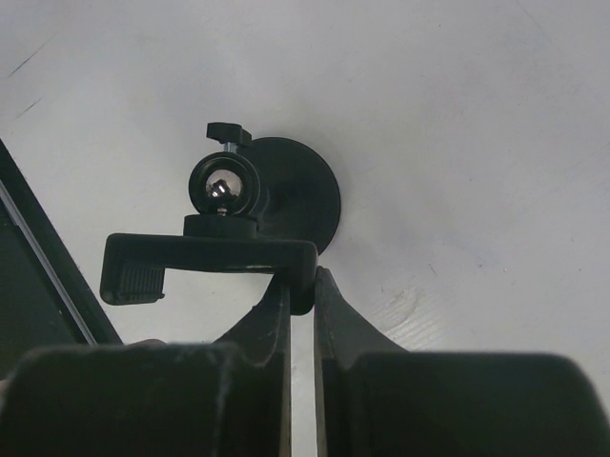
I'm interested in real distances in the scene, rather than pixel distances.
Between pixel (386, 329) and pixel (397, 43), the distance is 9.4in.
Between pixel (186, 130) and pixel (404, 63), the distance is 7.8in.
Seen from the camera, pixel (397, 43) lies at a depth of 12.1in.
